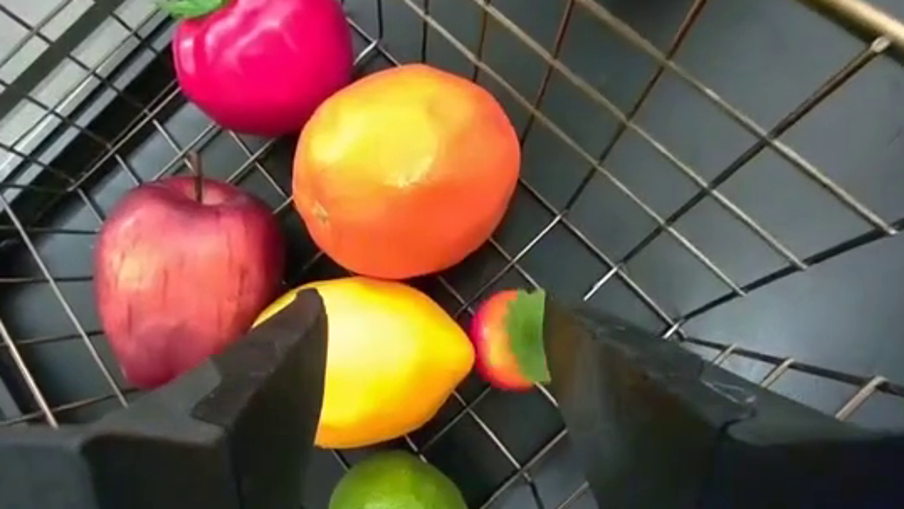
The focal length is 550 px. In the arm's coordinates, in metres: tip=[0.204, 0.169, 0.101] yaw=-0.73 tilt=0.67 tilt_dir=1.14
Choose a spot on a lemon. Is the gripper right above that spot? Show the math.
Lemon: at (380, 355)
Spot straight below the gripper: (470, 338)
Error right in the picture ≈ -0.027 m
Error up in the picture ≈ -0.006 m
Picture right, in the arm's axes = (cos(yaw), sin(yaw)) = (cos(-0.73), sin(-0.73)) = (0.745, -0.667)
Picture up, in the arm's axes = (-sin(yaw), cos(yaw)) = (0.667, 0.745)
Move = error right · picture right + error up · picture up = -0.027 · (0.745, -0.667) + (-0.006) · (0.667, 0.745) = (-0.024, 0.014) m
Goal = tip + move = (0.204, 0.169) + (-0.024, 0.014) = (0.180, 0.183) m
Distance to move = √((-0.024)² + 0.014²) = 0.028 m
Lined up (within 0.02 m)? 0.028 ≥ 0.02, so no
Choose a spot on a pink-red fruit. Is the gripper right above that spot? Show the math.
Pink-red fruit: at (262, 42)
Spot straight below the gripper: (470, 338)
Error right in the picture ≈ -0.068 m
Error up in the picture ≈ 0.103 m
Picture right, in the arm's axes = (cos(yaw), sin(yaw)) = (cos(-0.73), sin(-0.73)) = (0.745, -0.667)
Picture up, in the arm's axes = (-sin(yaw), cos(yaw)) = (0.667, 0.745)
Move = error right · picture right + error up · picture up = -0.068 · (0.745, -0.667) + 0.103 · (0.667, 0.745) = (0.018, 0.122) m
Goal = tip + move = (0.204, 0.169) + (0.018, 0.122) = (0.222, 0.291) m
Distance to move = √(0.018² + 0.122²) = 0.123 m
Lined up (within 0.02 m)? 0.123 ≥ 0.02, so no
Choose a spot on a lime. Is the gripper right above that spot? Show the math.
Lime: at (399, 488)
Spot straight below the gripper: (470, 338)
Error right in the picture ≈ -0.024 m
Error up in the picture ≈ -0.045 m
Picture right, in the arm's axes = (cos(yaw), sin(yaw)) = (cos(-0.73), sin(-0.73)) = (0.745, -0.667)
Picture up, in the arm's axes = (-sin(yaw), cos(yaw)) = (0.667, 0.745)
Move = error right · picture right + error up · picture up = -0.024 · (0.745, -0.667) + (-0.045) · (0.667, 0.745) = (-0.048, -0.018) m
Goal = tip + move = (0.204, 0.169) + (-0.048, -0.018) = (0.156, 0.151) m
Distance to move = √((-0.048)² + (-0.018)²) = 0.051 m
Lined up (within 0.02 m)? 0.051 ≥ 0.02, so no
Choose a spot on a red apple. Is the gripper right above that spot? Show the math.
Red apple: at (185, 276)
Spot straight below the gripper: (470, 338)
Error right in the picture ≈ -0.088 m
Error up in the picture ≈ 0.019 m
Picture right, in the arm's axes = (cos(yaw), sin(yaw)) = (cos(-0.73), sin(-0.73)) = (0.745, -0.667)
Picture up, in the arm's axes = (-sin(yaw), cos(yaw)) = (0.667, 0.745)
Move = error right · picture right + error up · picture up = -0.088 · (0.745, -0.667) + 0.019 · (0.667, 0.745) = (-0.053, 0.073) m
Goal = tip + move = (0.204, 0.169) + (-0.053, 0.073) = (0.151, 0.242) m
Distance to move = √((-0.053)² + 0.073²) = 0.090 m
Lined up (within 0.02 m)? 0.090 ≥ 0.02, so no
